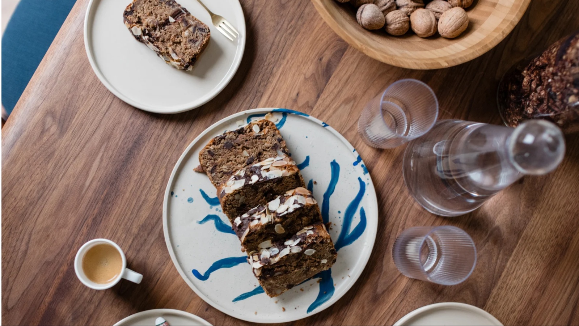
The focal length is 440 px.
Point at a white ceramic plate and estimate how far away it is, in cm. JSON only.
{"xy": [222, 247], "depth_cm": 54.9}
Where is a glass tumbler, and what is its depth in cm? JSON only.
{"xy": [398, 114], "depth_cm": 53.8}
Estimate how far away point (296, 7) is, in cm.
55.3
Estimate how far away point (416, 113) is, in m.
0.528
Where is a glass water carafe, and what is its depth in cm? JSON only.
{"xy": [476, 161], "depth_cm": 44.0}
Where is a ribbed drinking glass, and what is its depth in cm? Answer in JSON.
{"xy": [435, 254], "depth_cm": 53.5}
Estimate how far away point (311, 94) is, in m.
0.555
